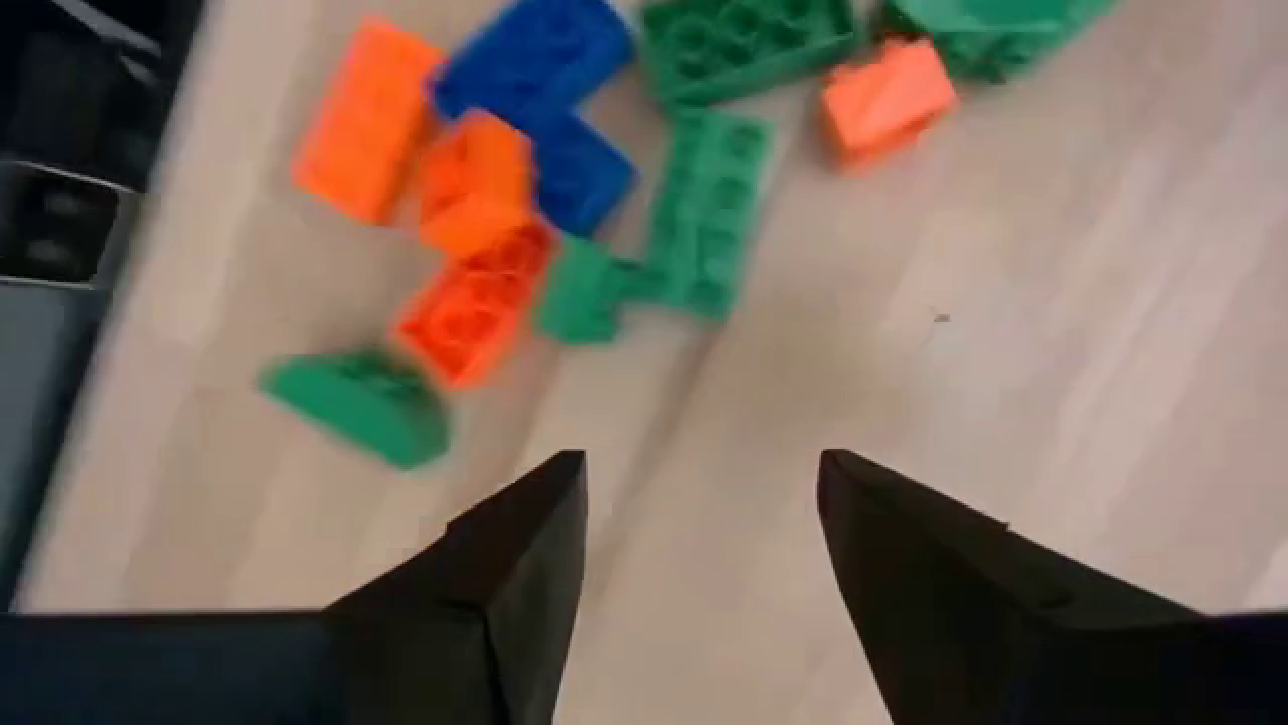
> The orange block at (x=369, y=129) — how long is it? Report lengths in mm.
65 mm
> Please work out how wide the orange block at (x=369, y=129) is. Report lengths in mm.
37 mm
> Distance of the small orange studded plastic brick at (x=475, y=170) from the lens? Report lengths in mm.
193 mm
